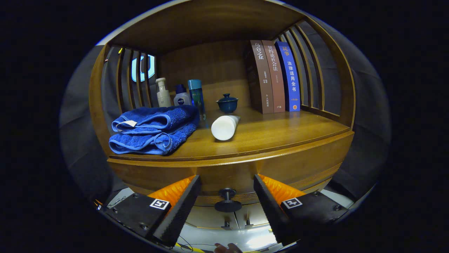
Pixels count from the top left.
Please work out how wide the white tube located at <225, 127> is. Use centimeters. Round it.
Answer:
Somewhere near 4 cm.
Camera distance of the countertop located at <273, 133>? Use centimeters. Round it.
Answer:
18 cm or so.
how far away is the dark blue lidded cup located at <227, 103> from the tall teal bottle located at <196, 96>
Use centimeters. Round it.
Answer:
Just about 10 cm.
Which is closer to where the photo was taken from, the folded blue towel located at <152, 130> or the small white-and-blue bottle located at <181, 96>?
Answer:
I'd say the folded blue towel.
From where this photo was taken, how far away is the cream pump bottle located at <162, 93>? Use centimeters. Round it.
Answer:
The depth is 32 cm.
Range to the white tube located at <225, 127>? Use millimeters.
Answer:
It's 172 mm away.
